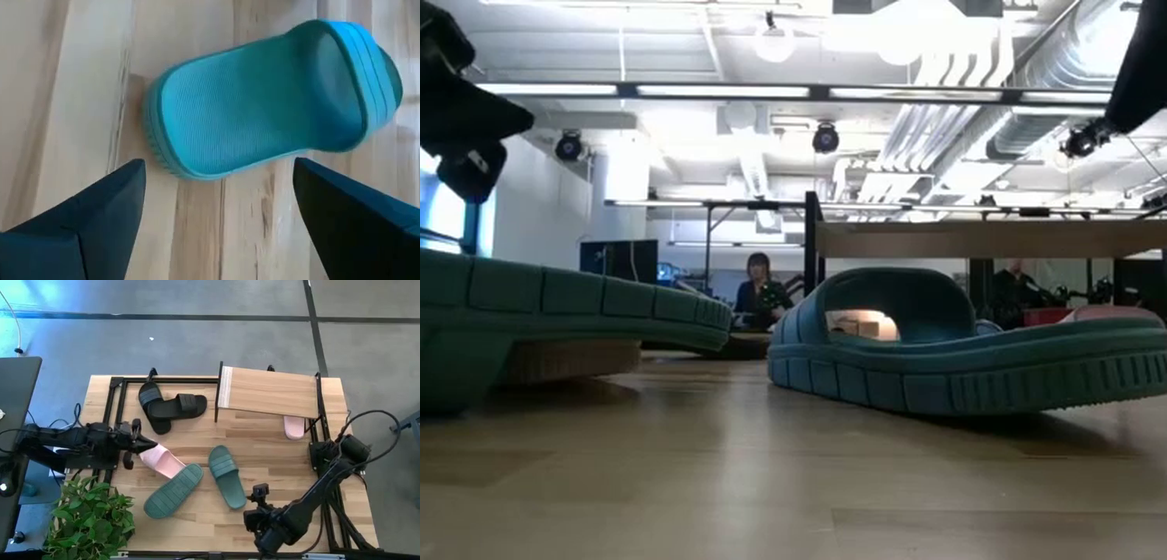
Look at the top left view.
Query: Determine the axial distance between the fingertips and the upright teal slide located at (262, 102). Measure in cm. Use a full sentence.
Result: The upright teal slide located at (262, 102) lies ahead of the gripper tips, along the gripper axis, by 11 cm.
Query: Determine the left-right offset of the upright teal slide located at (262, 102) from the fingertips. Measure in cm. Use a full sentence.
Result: For the fingers to line up with the upright teal slide located at (262, 102), the hand should shift 4 cm right.
